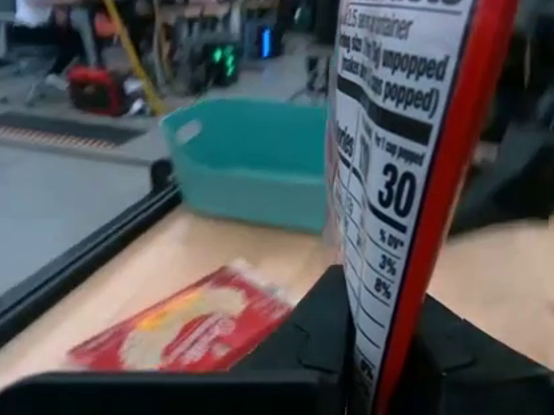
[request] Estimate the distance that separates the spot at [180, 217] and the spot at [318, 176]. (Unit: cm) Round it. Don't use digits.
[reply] Twenty-one centimetres
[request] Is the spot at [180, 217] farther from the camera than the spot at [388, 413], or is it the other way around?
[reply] The spot at [180, 217]
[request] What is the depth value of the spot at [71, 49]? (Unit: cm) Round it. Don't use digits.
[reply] Four hundred twenty-seven centimetres
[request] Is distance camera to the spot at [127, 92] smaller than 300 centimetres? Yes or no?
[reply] No
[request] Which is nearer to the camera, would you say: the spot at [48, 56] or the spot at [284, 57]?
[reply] The spot at [48, 56]
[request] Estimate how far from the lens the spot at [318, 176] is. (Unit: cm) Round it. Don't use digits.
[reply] Sixty-five centimetres
